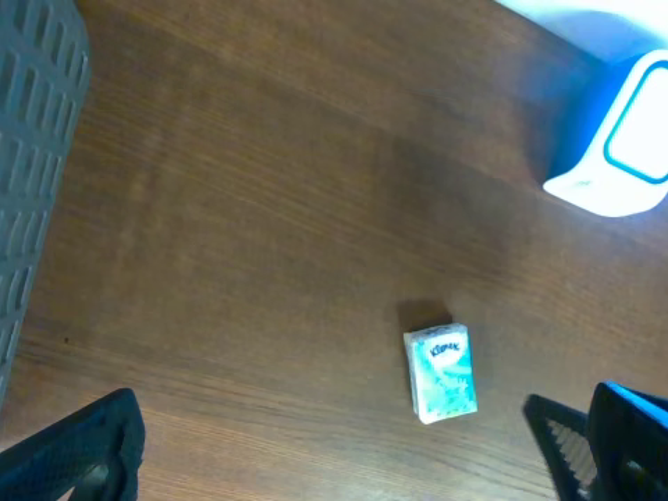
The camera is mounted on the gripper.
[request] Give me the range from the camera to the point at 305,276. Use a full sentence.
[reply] The distance between the lens and the point at 305,276 is 385 mm.
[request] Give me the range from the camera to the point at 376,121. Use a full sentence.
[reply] The distance between the lens and the point at 376,121 is 389 mm.
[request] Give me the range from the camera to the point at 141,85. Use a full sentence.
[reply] The distance between the lens and the point at 141,85 is 359 mm.
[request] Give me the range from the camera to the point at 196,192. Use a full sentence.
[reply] The distance between the lens and the point at 196,192 is 369 mm.
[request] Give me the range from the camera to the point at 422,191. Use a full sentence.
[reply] The distance between the lens and the point at 422,191 is 398 mm.
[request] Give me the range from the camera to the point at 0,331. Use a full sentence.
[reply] The distance between the lens and the point at 0,331 is 297 mm.
